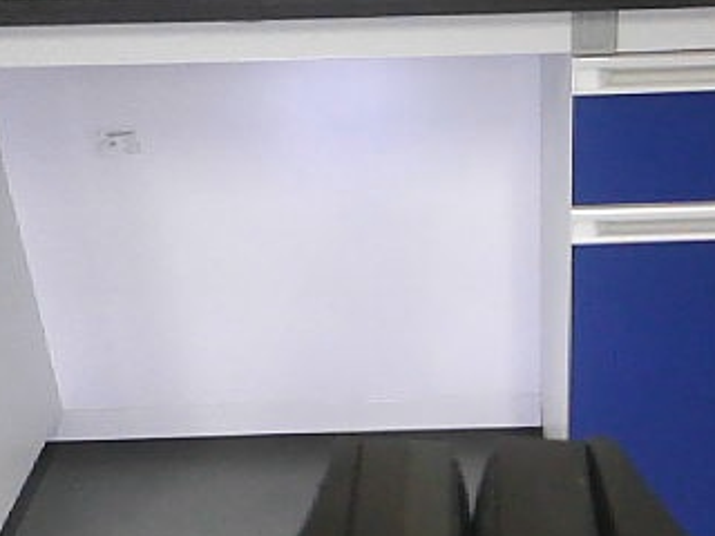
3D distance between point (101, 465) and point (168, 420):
0.11 m
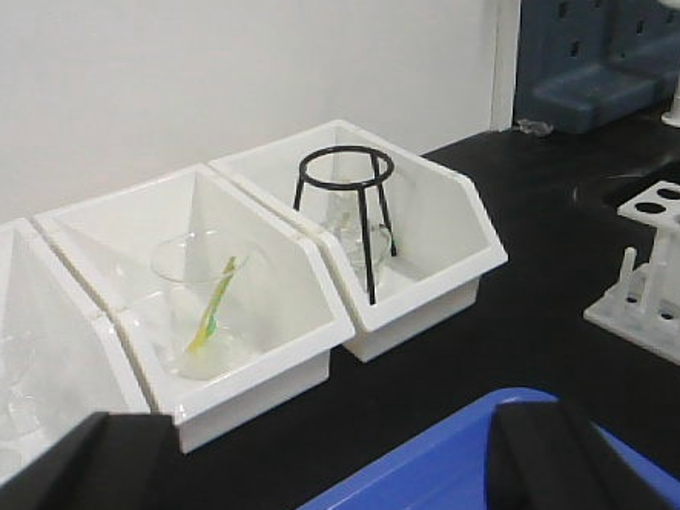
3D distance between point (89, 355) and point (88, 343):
0.01 m
